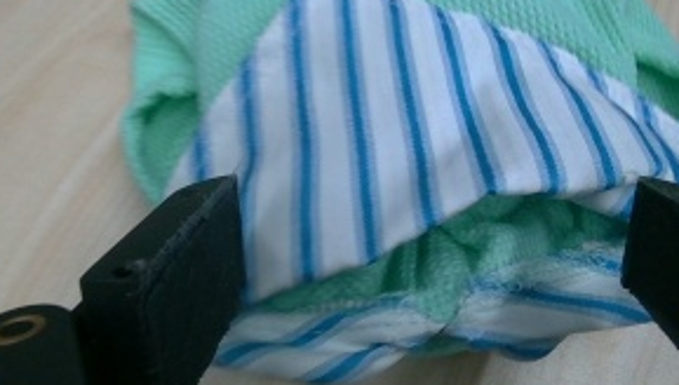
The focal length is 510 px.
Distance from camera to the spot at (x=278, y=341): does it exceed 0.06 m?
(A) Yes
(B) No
A
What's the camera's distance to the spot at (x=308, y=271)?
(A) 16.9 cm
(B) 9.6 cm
B
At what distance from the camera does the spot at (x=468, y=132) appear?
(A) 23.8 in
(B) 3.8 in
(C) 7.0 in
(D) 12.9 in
B
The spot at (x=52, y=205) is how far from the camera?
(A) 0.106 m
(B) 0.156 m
B
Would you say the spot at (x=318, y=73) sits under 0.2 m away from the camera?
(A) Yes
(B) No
A
